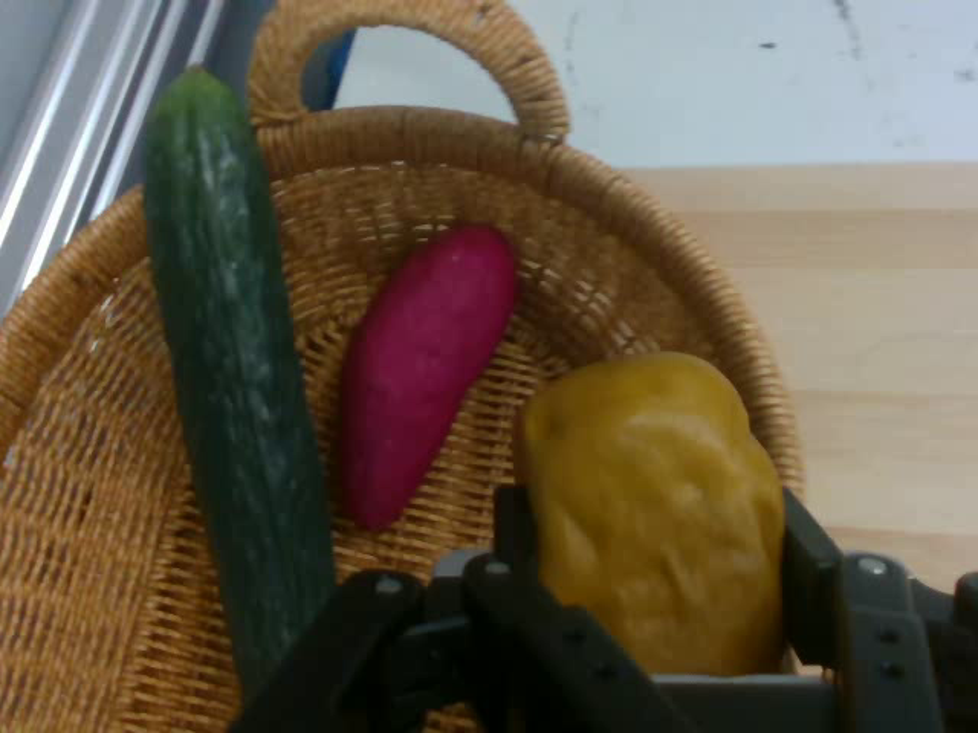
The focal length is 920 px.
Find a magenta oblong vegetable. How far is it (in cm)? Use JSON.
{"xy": [422, 368], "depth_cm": 30.5}
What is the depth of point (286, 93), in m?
0.30
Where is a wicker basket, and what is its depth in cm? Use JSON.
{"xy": [674, 289], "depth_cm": 28.4}
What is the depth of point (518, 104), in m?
0.28
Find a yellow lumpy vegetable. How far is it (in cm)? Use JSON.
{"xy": [657, 512], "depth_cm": 15.1}
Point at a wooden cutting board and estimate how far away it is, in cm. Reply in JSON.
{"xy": [870, 322], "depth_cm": 33.5}
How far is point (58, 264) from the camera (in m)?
0.31
